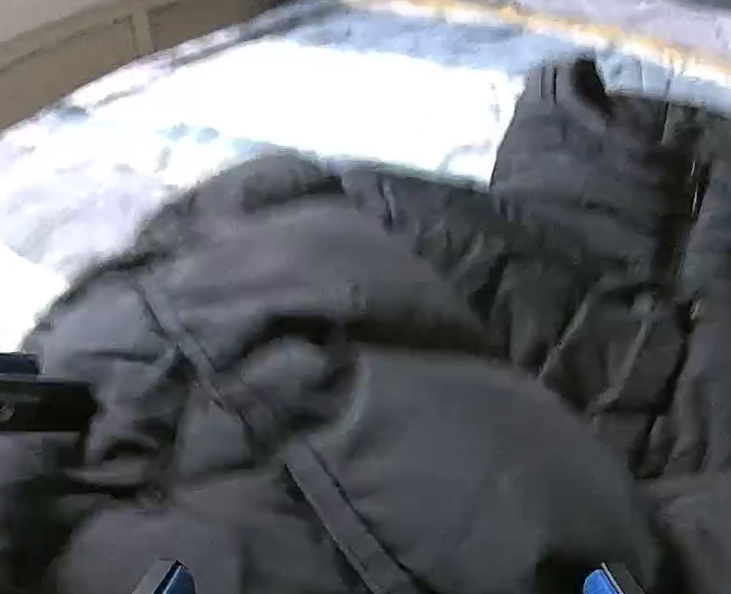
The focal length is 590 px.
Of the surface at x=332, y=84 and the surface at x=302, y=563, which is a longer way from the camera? surface at x=332, y=84
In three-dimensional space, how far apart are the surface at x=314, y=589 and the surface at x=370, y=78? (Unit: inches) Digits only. 26.9
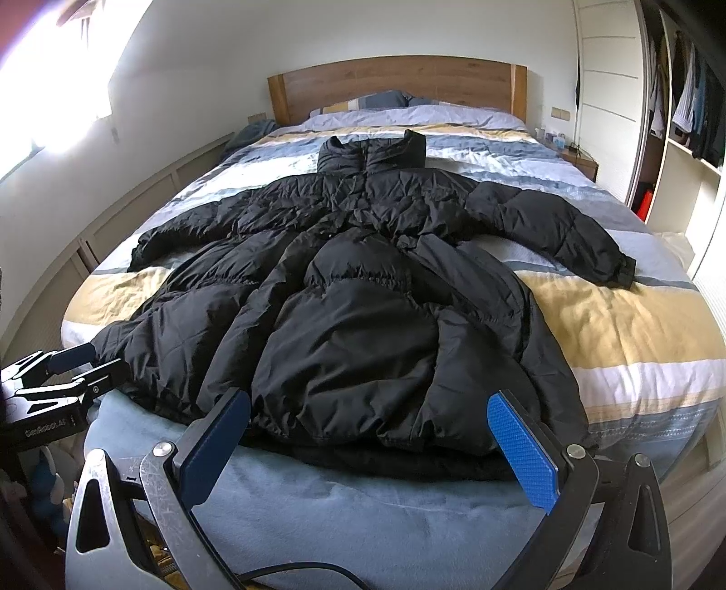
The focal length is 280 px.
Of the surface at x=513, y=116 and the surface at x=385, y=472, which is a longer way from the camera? surface at x=513, y=116
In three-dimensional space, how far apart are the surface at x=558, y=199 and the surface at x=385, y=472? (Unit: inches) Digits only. 21.6
